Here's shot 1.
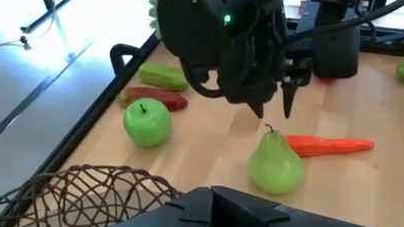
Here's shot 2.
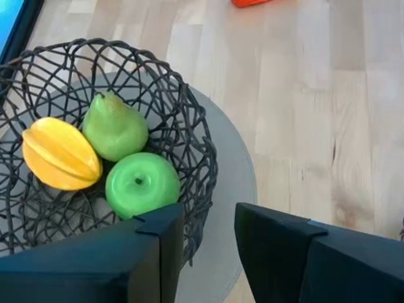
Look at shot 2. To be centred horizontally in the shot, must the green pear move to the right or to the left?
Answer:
Right.
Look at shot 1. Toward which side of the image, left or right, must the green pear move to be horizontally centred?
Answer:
Left.
